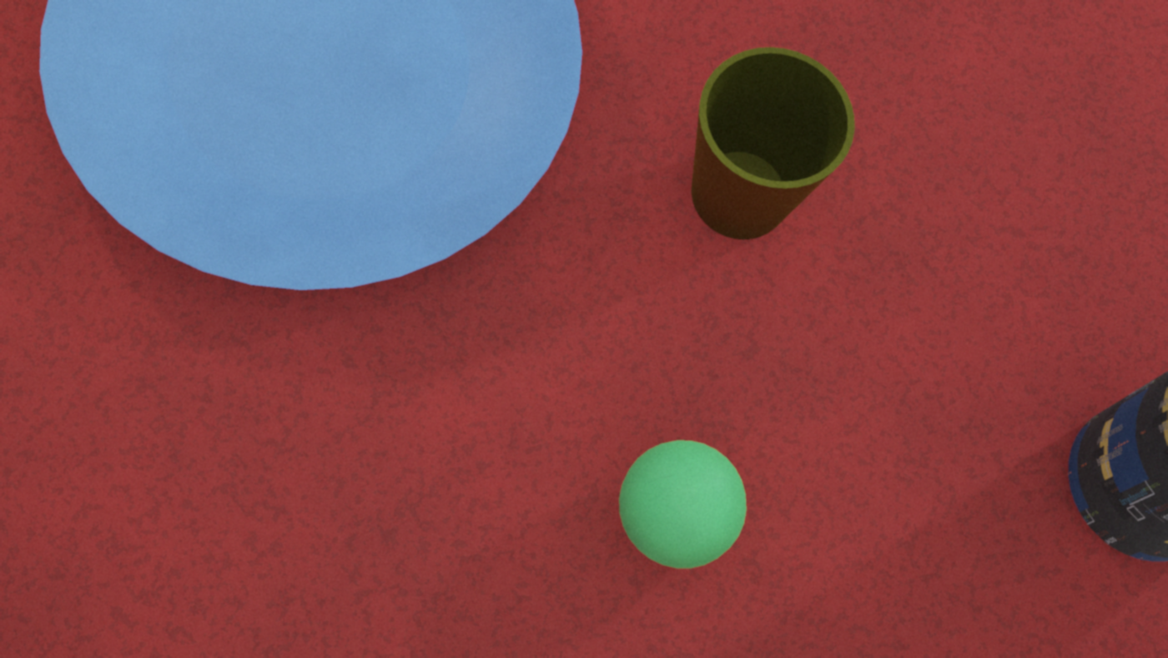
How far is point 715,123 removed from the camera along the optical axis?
62.3 cm

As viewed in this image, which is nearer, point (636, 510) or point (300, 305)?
point (636, 510)

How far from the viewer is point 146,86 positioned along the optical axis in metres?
0.64

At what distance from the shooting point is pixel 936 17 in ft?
2.29

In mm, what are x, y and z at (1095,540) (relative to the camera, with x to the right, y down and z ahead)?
(230, 95, 614)

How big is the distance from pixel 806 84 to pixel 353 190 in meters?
0.21

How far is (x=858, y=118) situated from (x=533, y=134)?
0.539ft

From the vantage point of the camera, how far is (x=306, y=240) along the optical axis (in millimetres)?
611

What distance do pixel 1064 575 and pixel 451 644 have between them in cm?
27.1

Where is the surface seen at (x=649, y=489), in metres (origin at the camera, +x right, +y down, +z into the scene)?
(0.026, 0.065, 0.553)

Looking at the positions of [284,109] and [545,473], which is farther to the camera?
[284,109]

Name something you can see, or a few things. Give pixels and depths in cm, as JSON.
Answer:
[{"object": "cup", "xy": [767, 139], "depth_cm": 64.5}]

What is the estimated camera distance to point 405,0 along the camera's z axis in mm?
668

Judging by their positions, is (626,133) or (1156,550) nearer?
(1156,550)

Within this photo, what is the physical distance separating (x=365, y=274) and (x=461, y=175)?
0.07 m

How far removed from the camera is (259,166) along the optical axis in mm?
631

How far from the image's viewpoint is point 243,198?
622mm

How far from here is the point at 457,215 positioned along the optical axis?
0.62 metres
